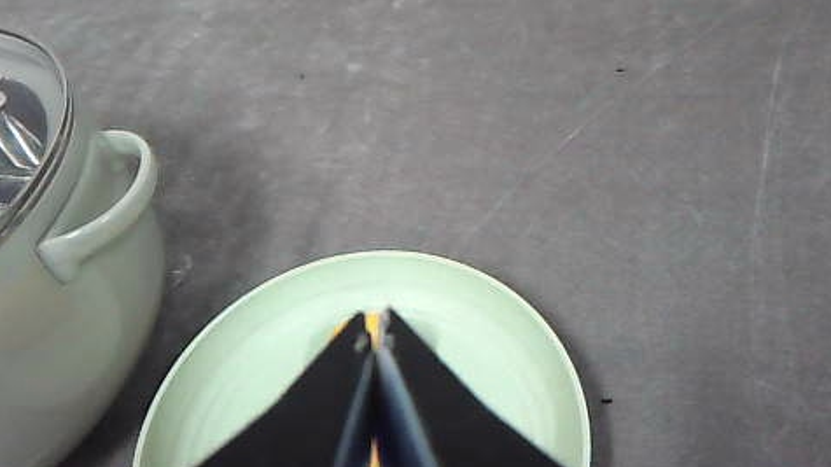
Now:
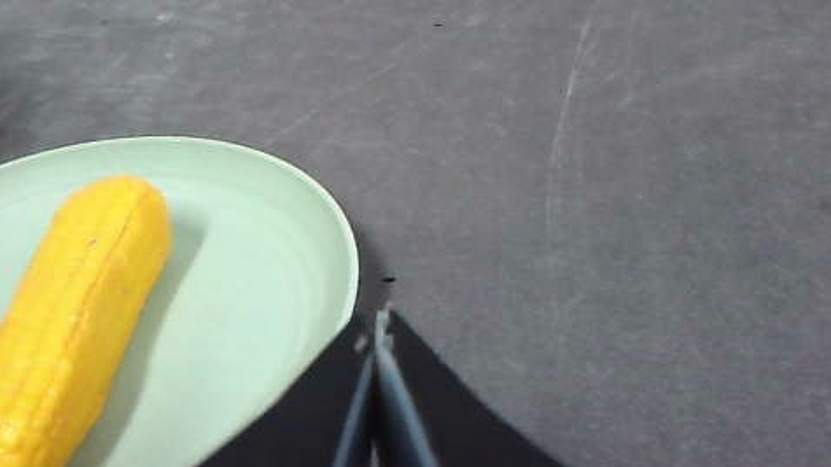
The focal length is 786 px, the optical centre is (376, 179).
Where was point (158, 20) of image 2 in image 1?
[349, 71]
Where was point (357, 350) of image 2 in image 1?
on the gripper
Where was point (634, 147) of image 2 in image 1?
out of view
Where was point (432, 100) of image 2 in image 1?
[625, 176]
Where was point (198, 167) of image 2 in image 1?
[424, 279]
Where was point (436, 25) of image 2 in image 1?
[619, 71]
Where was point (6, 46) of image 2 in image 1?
[221, 110]
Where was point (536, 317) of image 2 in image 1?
[747, 449]
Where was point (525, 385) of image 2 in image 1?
out of view
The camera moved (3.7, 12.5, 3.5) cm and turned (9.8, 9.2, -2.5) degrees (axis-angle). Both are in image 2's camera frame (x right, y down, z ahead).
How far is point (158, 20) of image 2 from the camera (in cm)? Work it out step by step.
Same point in image 1: (349, 71)
Lens distortion: small
With the camera's turn undone = (349, 71) rotated by (-9.8, -9.2, 2.5) degrees = (223, 202)
Disparity in y = 202 - 20 = 182 px
Pixels from centre = 202 - 179 = 23 px
Depth = (focal length * move down - pixels from centre * move ahead) / disparity = (786 * 12.5 - 23 * 3.5) / 182 = (9825 - 80.5) / 182 = 9744.5 / 182 = 53.5 cm
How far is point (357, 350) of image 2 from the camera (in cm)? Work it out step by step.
Same point in image 1: it moves with the camera, so can't triangulate
Depth by eye ≈ 11.1 cm
